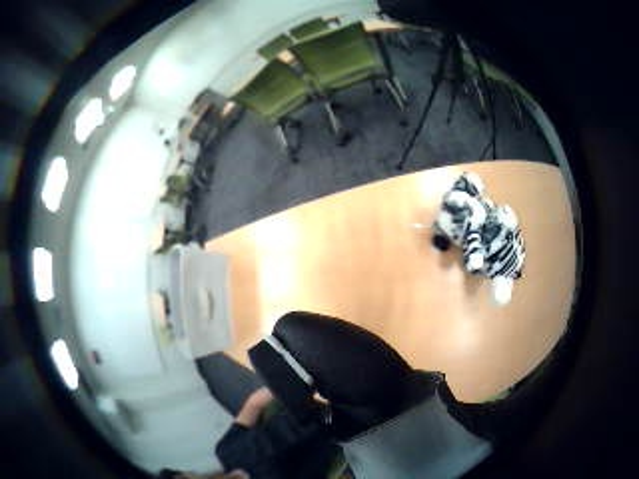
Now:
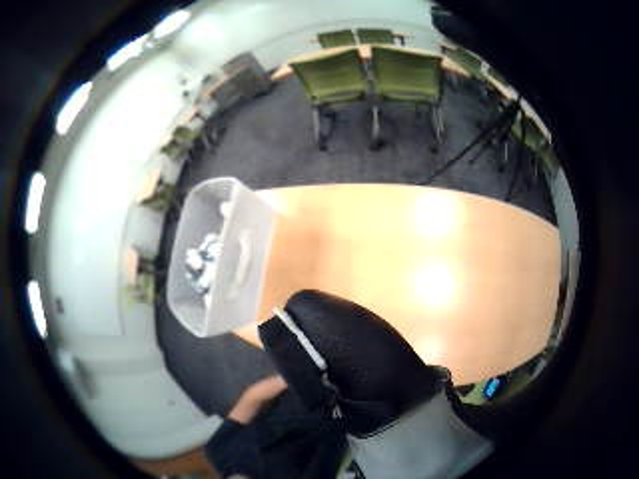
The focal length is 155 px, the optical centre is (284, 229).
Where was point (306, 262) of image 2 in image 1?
[246, 294]
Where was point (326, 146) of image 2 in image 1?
[297, 158]
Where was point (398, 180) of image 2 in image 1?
[373, 170]
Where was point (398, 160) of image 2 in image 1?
[369, 148]
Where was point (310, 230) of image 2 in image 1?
[245, 267]
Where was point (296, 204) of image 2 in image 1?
[235, 246]
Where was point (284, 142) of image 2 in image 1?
[262, 165]
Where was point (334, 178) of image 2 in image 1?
[310, 188]
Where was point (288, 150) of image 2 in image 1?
[266, 172]
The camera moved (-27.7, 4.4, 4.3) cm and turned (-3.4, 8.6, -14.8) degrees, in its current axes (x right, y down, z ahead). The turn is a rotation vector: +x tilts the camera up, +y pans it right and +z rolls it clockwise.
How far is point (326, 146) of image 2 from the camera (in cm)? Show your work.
In image 1: (297, 158)
Lens distortion: too large to triangulate
Estimated depth ≈ 123.6 cm
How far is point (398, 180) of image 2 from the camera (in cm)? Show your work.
In image 1: (373, 170)
Lens distortion: too large to triangulate
Estimated depth ≈ 91.9 cm
